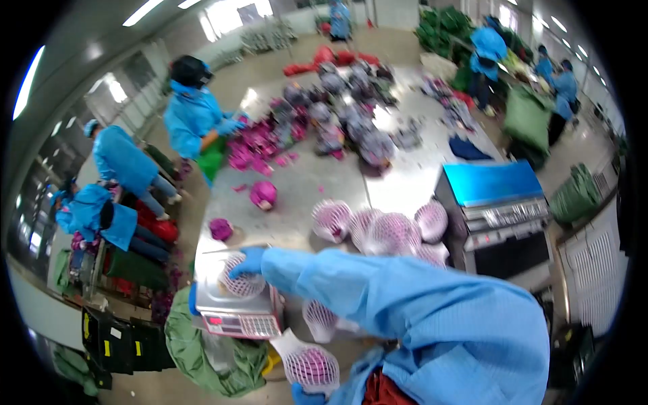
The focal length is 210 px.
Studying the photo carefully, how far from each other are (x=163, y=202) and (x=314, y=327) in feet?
7.631

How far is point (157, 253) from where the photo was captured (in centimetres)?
172.3

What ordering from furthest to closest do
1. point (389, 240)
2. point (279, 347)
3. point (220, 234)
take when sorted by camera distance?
1. point (220, 234)
2. point (389, 240)
3. point (279, 347)

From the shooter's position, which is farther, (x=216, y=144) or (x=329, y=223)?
(x=216, y=144)

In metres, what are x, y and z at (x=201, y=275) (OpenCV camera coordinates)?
(-0.419, 0.257, 0.636)

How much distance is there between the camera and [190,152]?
0.930m

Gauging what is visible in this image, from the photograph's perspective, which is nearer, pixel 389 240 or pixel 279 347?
pixel 279 347

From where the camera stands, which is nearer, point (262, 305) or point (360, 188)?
point (262, 305)

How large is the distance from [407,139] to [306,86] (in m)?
0.684

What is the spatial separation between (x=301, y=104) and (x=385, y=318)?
3.769 ft

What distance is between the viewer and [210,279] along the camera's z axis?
60.6 centimetres

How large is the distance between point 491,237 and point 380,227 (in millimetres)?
386

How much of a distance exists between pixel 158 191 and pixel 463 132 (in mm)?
2834

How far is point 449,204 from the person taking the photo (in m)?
0.574

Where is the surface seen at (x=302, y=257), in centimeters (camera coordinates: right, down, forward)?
(-2.9, 10.8, 40.9)

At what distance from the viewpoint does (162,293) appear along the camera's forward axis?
1473 millimetres

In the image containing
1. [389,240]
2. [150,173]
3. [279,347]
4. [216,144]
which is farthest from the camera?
[150,173]

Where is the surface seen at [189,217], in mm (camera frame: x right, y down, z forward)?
(-1307, 137, 1835)

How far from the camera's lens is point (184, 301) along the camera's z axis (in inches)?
30.04

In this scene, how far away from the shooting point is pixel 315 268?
0.390m

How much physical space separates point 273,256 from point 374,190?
22.24 inches

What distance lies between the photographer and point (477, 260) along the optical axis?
46.9 centimetres

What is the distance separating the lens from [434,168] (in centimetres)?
79.5
